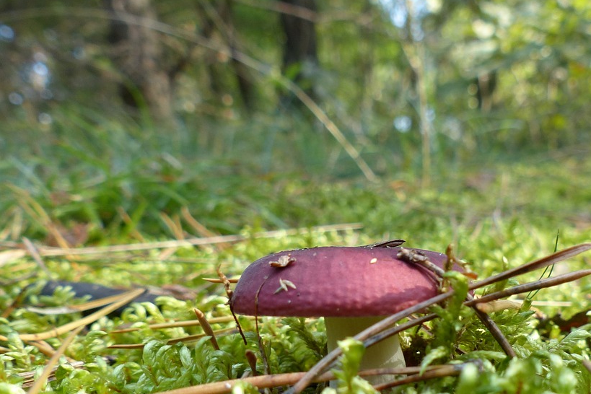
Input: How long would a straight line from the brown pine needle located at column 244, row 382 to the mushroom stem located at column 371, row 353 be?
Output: 3.2 cm
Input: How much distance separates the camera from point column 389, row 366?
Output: 14.8 cm
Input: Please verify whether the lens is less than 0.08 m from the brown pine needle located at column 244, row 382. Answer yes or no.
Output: no
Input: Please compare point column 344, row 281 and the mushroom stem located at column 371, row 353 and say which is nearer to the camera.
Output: point column 344, row 281
